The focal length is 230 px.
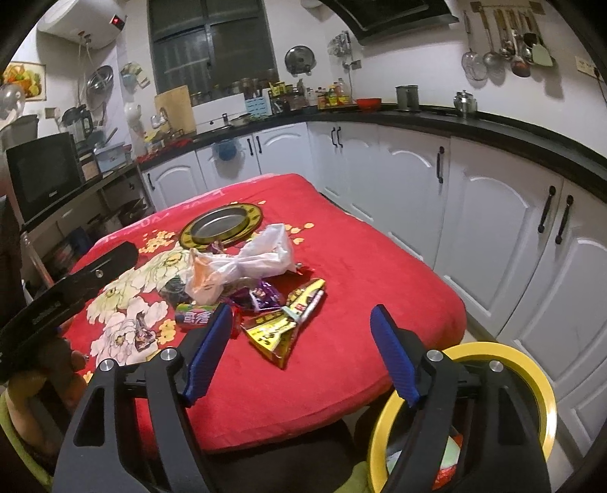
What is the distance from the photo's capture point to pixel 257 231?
1.505ft

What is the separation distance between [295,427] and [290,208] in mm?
425

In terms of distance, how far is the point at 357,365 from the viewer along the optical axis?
21.4cm

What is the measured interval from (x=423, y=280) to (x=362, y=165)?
0.968 m

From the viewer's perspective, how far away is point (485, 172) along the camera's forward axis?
479 millimetres

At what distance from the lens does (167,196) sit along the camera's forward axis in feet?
4.754

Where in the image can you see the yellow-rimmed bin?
(543, 383)

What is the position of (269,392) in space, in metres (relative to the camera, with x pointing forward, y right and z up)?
(0.199, -0.033, -0.143)

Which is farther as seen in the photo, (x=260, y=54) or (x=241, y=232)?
(x=260, y=54)

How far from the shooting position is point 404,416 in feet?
0.693

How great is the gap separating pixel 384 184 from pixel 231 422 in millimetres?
1054

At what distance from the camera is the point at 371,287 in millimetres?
295

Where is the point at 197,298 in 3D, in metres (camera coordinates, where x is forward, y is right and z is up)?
(0.290, -0.141, -0.067)

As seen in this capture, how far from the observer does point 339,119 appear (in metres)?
1.129

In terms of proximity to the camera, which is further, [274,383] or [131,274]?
[131,274]

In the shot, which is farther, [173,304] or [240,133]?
[240,133]

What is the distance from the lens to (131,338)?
0.848ft

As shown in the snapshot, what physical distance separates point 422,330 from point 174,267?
41.3 centimetres
